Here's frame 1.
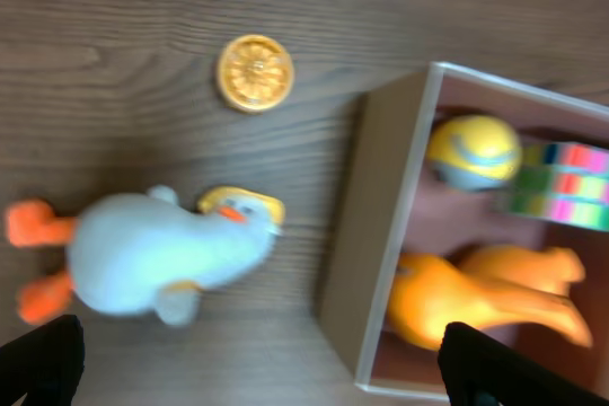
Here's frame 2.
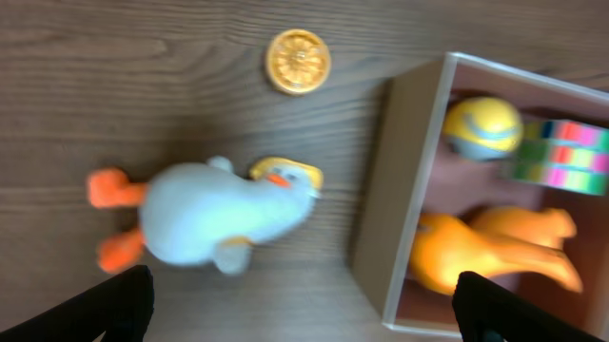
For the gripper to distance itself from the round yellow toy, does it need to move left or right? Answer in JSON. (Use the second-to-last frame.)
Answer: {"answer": "left"}
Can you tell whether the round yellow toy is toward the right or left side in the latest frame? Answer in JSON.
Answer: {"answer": "right"}
